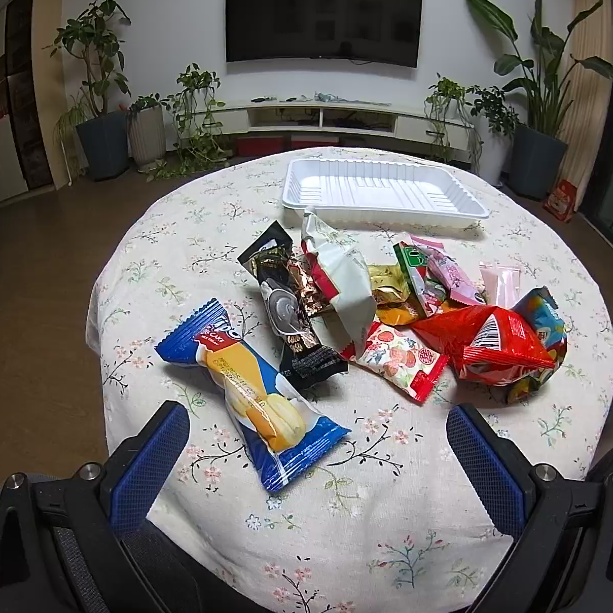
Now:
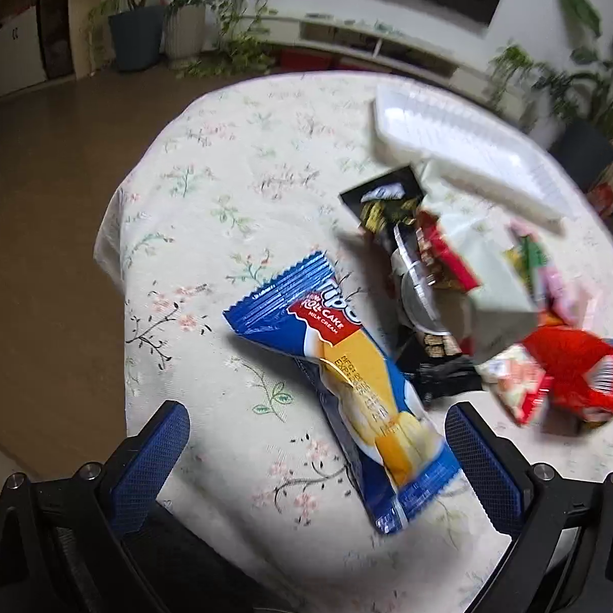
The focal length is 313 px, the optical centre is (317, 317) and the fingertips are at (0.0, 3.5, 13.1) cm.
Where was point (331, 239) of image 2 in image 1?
[240, 294]
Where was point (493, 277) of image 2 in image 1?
[350, 283]
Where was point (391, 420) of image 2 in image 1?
[258, 397]
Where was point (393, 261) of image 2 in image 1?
[262, 292]
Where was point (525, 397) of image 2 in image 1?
[420, 378]
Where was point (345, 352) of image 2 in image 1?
[222, 355]
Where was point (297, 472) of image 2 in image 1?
[206, 451]
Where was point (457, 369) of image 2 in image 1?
[325, 360]
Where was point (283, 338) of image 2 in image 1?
[186, 355]
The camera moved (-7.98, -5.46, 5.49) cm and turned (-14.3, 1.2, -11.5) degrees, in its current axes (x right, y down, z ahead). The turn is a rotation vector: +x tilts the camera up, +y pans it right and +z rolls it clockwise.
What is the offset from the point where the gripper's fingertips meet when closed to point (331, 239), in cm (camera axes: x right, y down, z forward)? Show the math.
Match in image 1: (240, 294)
Lens distortion: small
Corrected for the turn = (240, 294) rotated by (14.3, -1.2, 11.5) degrees = (243, 195)
Parallax in x = 243 - 331 = -88 px
Pixels from centre = 243 - 317 = -74 px
Depth = (focal length · move right - pixels from centre · move ahead) / parallax = (313 · (-7.98) - (-74) · 5.49) / (-88) = (-2497.74 - (-406.26)) / (-88) = -2091.48 / (-88) = 23.8 cm
Right of the camera ≈ 1.1 cm
Down from the camera ≈ -6.1 cm
Offset = (right, down, depth) - fingertips = (1.1, -6.1, 23.8) - (0.0, 3.5, 13.1) = (1.1, -9.6, 10.7) cm
Is that point where the fingertips would close? no
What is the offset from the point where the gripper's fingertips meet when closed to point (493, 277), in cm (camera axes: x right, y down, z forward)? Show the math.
Match in image 1: (350, 283)
Lens distortion: too large to triangulate
Estimated depth ≈ 17.3 cm
Right of the camera ≈ 11.0 cm
Down from the camera ≈ -2.5 cm
Offset = (right, down, depth) - fingertips = (11.0, -2.5, 17.3) - (0.0, 3.5, 13.1) = (11.0, -6.0, 4.2) cm
Is that point where the fingertips would close? no
